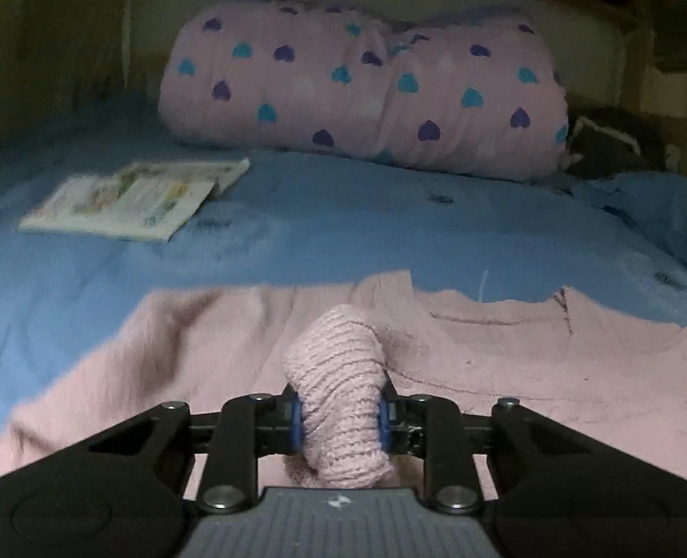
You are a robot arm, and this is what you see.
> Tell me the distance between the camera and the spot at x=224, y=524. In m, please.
0.052 metres
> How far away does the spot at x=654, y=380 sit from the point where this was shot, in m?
0.245 metres
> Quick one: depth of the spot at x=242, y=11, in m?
0.719 metres
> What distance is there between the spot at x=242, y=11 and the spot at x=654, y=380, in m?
0.958 metres
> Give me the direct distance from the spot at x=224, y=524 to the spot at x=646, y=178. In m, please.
0.992 metres
